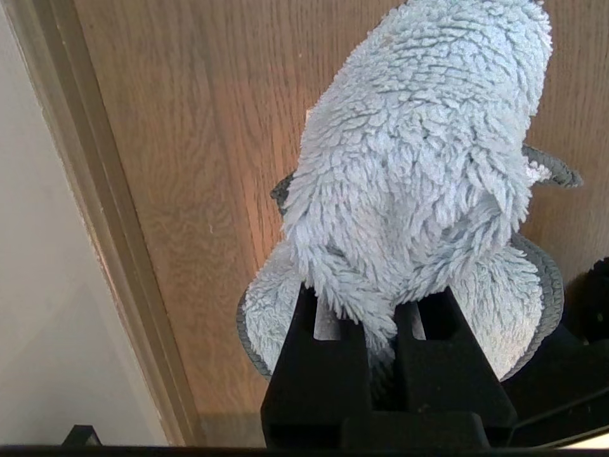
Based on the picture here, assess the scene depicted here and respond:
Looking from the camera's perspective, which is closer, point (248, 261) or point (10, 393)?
point (10, 393)

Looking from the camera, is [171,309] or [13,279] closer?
[13,279]

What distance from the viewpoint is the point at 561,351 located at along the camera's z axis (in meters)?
0.378

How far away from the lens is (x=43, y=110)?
43.1 cm

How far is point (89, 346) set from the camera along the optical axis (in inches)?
19.39

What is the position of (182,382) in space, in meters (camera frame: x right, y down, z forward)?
(-0.191, 0.243, 0.658)

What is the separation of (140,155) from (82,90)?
0.090 m

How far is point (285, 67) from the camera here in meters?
0.447

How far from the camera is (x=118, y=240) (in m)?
0.526

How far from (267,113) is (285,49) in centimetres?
7.1

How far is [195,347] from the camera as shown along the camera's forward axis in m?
0.641

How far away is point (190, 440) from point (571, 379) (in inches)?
22.56

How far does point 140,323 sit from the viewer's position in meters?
0.571

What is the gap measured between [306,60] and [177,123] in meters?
0.167

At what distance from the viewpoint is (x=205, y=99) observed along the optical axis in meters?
0.474

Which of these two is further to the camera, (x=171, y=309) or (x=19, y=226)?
(x=171, y=309)

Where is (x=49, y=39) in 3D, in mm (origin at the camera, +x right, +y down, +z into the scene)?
(-255, -190, 431)

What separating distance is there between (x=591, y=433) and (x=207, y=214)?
45.7cm

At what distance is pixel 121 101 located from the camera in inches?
19.12

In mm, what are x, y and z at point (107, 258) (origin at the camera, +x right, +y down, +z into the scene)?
(-239, 37, 516)

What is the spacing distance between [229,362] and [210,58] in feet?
1.426
